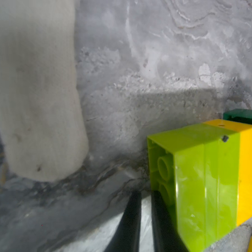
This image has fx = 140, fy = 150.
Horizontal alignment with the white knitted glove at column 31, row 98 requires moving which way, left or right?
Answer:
Left!
